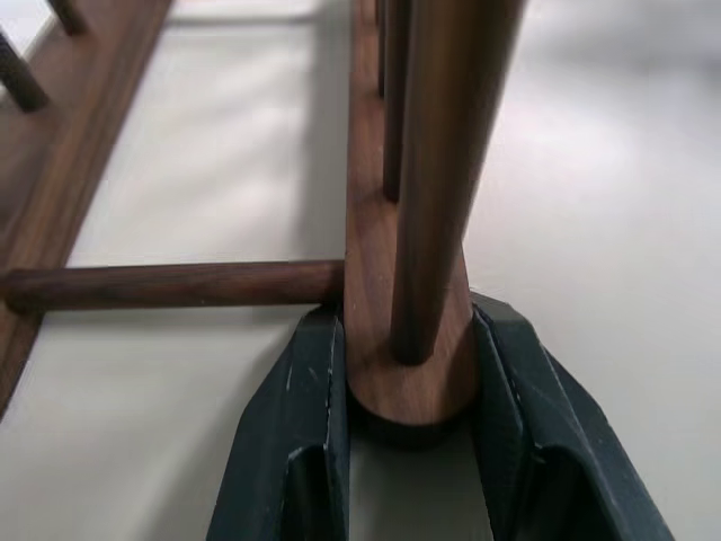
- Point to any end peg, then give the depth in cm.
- (435, 169), 5.1 cm
